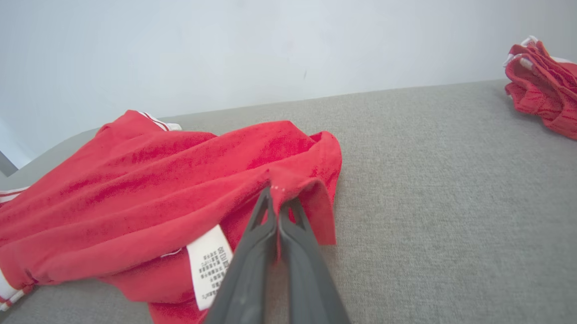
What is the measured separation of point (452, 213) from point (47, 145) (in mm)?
1225

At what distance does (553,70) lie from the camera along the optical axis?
23.0cm

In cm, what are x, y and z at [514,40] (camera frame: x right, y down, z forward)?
(42.0, -22.6, 44.2)

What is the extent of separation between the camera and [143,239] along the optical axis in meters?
0.16

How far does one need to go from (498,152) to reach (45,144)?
4.158 ft

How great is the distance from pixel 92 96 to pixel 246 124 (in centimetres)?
63.0

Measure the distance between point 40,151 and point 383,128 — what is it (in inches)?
48.31

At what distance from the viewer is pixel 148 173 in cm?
23.1

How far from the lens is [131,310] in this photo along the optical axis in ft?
0.55

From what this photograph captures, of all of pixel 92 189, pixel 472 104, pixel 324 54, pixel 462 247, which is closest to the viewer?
pixel 462 247

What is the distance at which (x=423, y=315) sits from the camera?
131 mm

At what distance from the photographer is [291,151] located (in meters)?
0.23

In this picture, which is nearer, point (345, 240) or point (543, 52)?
point (345, 240)

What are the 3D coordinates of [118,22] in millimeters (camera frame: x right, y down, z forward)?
(-394, -325, 557)

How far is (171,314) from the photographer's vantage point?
0.15 metres

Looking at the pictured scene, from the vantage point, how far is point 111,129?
0.32 metres

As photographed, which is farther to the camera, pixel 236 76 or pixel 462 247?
pixel 236 76

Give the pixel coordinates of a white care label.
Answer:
(210, 268)
